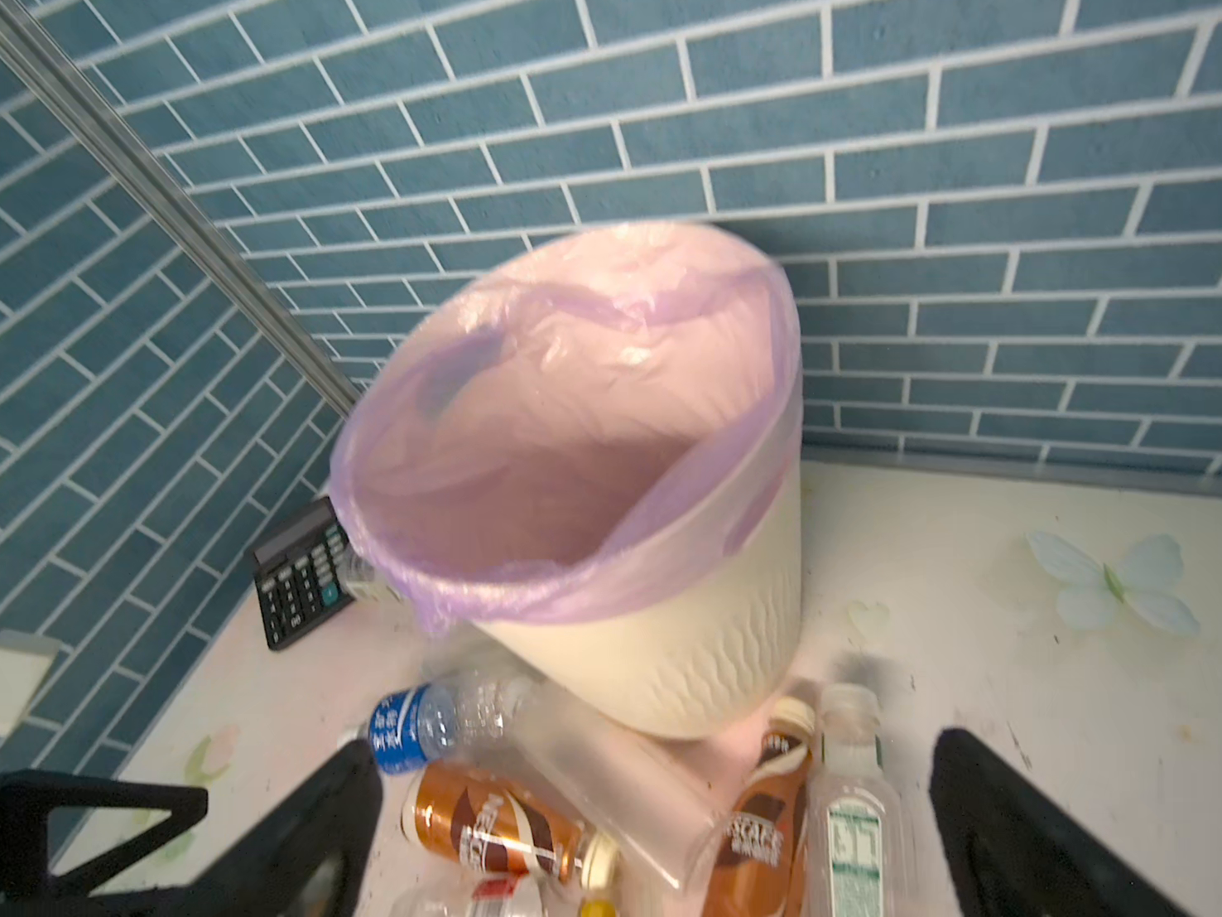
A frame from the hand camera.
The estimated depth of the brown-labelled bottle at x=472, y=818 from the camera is 41.4 cm.
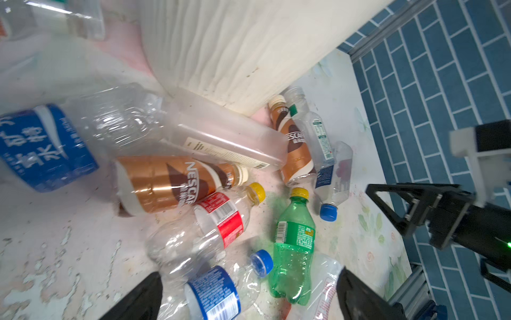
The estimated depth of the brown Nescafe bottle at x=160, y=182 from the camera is 17.9 cm.
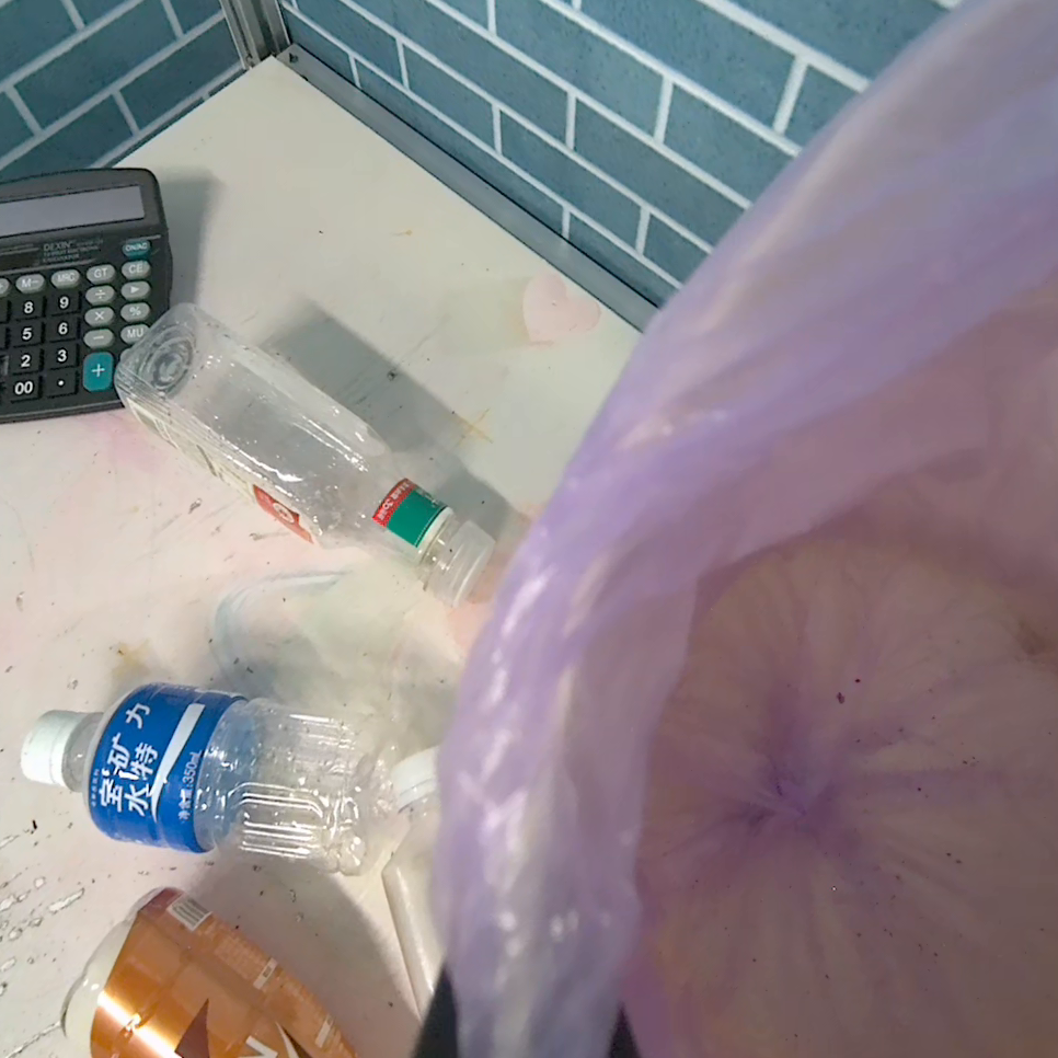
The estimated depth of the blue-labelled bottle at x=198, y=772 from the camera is 30.7 cm.
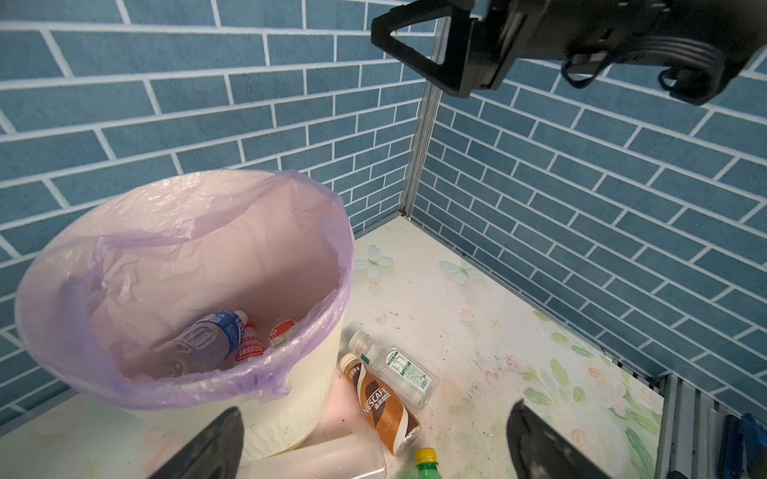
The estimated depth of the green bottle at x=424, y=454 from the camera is 38.3 cm.
